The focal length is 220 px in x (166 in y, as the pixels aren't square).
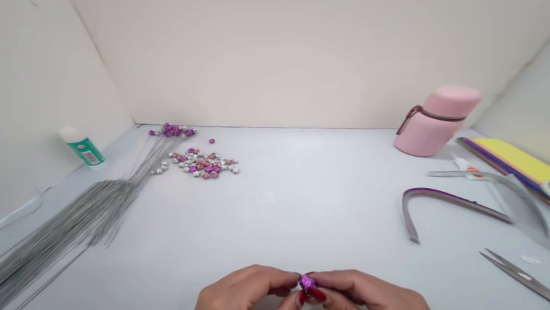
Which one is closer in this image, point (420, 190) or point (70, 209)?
point (70, 209)

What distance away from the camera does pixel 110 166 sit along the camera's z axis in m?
0.362

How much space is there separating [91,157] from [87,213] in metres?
0.125

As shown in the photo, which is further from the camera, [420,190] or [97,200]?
[420,190]

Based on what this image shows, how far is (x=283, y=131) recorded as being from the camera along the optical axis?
0.509 meters

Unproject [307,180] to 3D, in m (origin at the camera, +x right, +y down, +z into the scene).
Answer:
(0.053, 0.057, 0.384)

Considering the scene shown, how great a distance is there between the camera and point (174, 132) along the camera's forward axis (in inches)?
17.93

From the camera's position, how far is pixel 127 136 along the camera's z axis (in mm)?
440

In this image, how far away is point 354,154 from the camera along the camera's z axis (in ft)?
1.487

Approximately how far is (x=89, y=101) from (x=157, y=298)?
0.427m

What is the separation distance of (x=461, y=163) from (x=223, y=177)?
1.452 feet

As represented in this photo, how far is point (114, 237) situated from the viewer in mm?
270

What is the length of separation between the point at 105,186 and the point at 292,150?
33.1cm

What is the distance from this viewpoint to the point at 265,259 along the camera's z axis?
26.8cm

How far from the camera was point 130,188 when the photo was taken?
33.2cm

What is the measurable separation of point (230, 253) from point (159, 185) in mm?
175

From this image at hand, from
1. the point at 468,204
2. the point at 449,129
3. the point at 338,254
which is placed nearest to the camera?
the point at 338,254

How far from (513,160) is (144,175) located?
73.4 cm

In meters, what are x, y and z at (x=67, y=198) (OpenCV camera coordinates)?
(-0.305, 0.086, 0.303)

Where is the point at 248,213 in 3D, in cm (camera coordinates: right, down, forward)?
(-3.9, 11.0, 31.7)

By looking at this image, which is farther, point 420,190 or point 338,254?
point 420,190

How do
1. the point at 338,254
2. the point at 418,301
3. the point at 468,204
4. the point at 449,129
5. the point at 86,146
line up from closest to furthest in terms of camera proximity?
1. the point at 418,301
2. the point at 338,254
3. the point at 86,146
4. the point at 468,204
5. the point at 449,129

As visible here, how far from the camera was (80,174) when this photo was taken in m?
0.345
